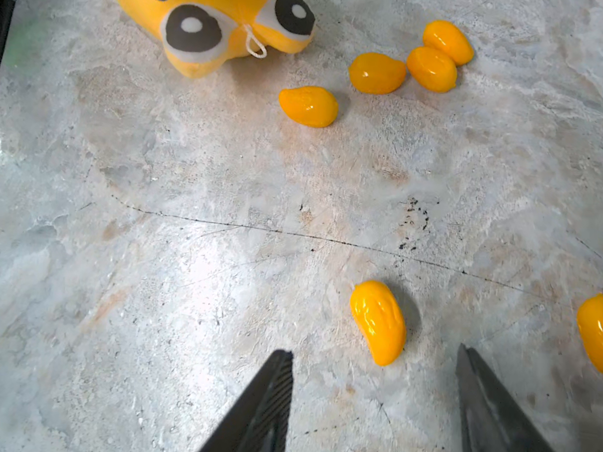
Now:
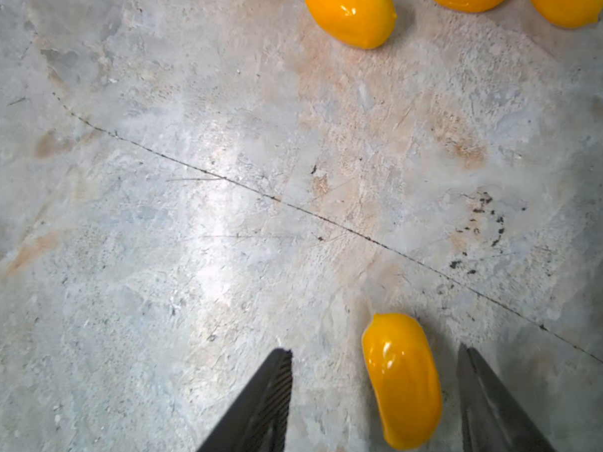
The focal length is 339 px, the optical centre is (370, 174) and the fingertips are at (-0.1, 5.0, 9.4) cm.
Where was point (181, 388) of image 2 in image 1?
[231, 374]
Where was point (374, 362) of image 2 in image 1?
[359, 311]
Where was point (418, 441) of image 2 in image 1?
[395, 355]
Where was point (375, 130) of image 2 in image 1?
[337, 174]
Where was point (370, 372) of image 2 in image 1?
[359, 325]
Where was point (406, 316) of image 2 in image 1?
[376, 282]
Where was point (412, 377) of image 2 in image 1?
[384, 312]
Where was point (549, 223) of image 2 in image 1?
[455, 207]
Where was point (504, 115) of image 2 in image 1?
[415, 149]
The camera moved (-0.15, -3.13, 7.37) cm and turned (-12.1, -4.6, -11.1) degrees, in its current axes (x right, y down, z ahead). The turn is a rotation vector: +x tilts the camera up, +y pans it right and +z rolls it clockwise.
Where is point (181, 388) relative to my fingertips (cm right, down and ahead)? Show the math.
Match in image 1: (231, 374)
Lens distortion: small
Corrected for the turn = (231, 374) rotated by (12.1, 4.6, 11.1) degrees = (247, 259)
Disparity in y = 259 - 388 = -129 px
Pixels from centre = 259 - 174 = 85 px
Depth = (focal length × move down - pixels from centre × move ahead) / disparity = (339 × (-3.13) - 85 × 7.37) / (-129) = (-1061.07 - 626.45) / (-129) = -1687.52 / (-129) = 13.1 cm
Right of the camera ≈ -7.4 cm
Down from the camera ≈ 7.8 cm
From the fingertips = (right, down, depth) - fingertips = (-7.4, 7.8, 13.1) - (-0.1, 5.0, 9.4) = (-7.3, 2.8, 3.7) cm
Between the fingers? no
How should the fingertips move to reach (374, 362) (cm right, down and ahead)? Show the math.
Match in image 1: (359, 311)
Lens distortion: small
Corrected for the turn = (359, 311) rotated by (12.1, 4.6, 11.1) degrees = (368, 232)
Disparity in y = 232 - 362 = -130 px
Pixels from centre = 232 - 174 = 58 px
Depth = (focal length × move down - pixels from centre × move ahead) / disparity = (339 × (-3.13) - 58 × 7.37) / (-130) = (-1061.07 - 427.46) / (-130) = -1488.53 / (-130) = 11.5 cm
Right of the camera ≈ 0.1 cm
Down from the camera ≈ 6.0 cm
From the fingertips = (right, down, depth) - fingertips = (0.1, 6.0, 11.5) - (-0.1, 5.0, 9.4) = (0.2, 1.0, 2.1) cm
Between the fingers? maybe
